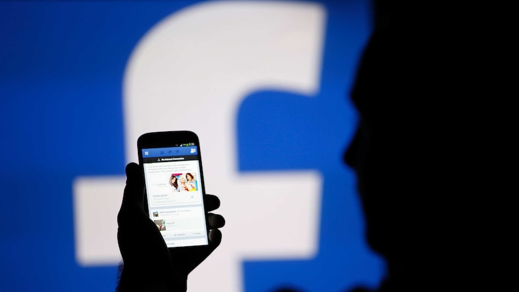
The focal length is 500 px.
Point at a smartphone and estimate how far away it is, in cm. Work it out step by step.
Location: (174, 186)
Edges: (162, 132), (186, 246)
Apparent span = sqrt((186 - 162)^2 + (246 - 132)^2) = 116 px
Physical span ≈ 12.9 cm
Depth = focal length * physical span / apparent span = 500 * 12.9 / 116 = 55.6 cm
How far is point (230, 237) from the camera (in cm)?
67.2
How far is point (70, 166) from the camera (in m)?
0.679
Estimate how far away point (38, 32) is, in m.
0.680
